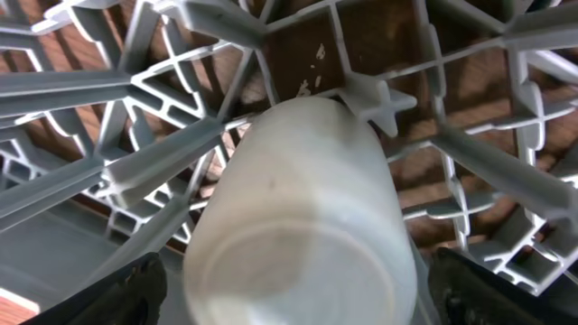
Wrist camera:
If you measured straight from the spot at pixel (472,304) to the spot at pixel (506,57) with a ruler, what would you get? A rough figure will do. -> Roughly 5 in.
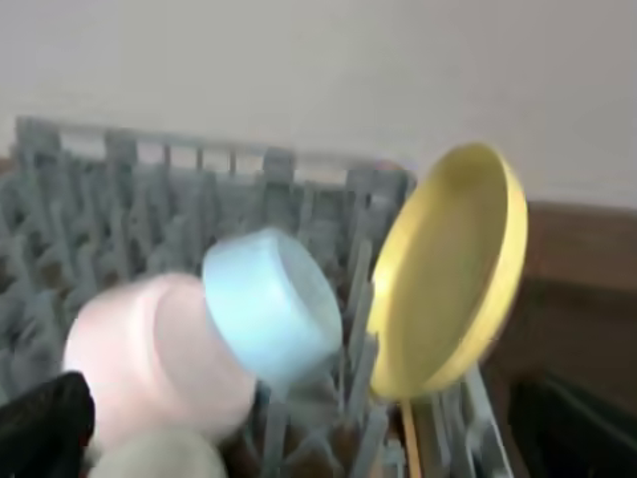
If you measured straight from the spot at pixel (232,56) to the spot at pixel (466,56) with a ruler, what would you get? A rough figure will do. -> Roughly 12 in.
